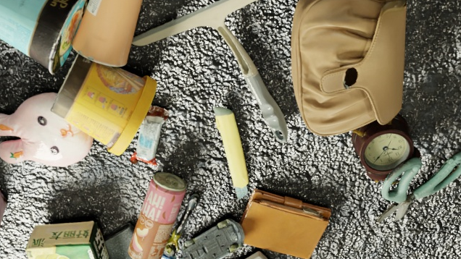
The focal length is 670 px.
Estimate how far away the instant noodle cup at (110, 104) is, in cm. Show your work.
Edge pixels: (63, 81), (143, 121)
True size parallel to the image plane ≈ 12.3 cm
Size in pixels = √((143 - 63)² + (121 - 81)²) = 89 px
Depth = focal length · true size / size in pixels = 670 · 12.3 / 89 = 92.6 cm
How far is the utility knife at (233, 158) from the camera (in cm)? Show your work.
Edge pixels: (221, 106), (245, 195)
True size parallel to the image plane ≈ 14.2 cm
Size in pixels = √((245 - 221)² + (195 - 106)²) = 92 px
Depth = focal length · true size / size in pixels = 670 · 14.2 / 92 = 103.4 cm
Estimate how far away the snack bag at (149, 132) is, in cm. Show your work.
Edge pixels: (157, 105), (143, 162)
True size parallel to the image plane ≈ 8.8 cm
Size in pixels = √((157 - 143)² + (162 - 105)²) = 59 px
Depth = focal length · true size / size in pixels = 670 · 8.8 / 59 = 99.9 cm
